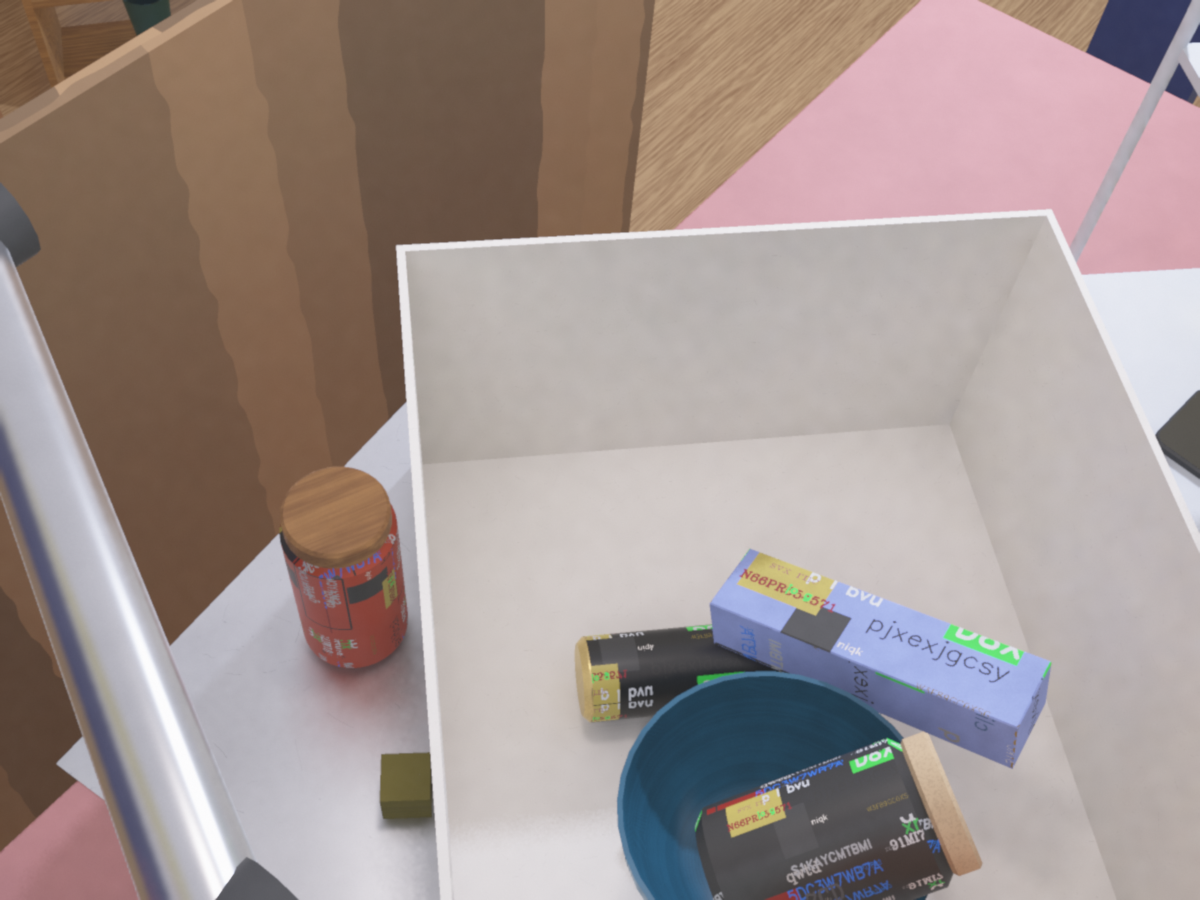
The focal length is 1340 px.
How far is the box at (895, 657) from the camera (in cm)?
74.7
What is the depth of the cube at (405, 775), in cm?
79.6
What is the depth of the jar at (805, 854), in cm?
64.4
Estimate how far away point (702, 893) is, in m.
0.739
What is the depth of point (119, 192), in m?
1.046
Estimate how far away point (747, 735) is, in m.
0.779
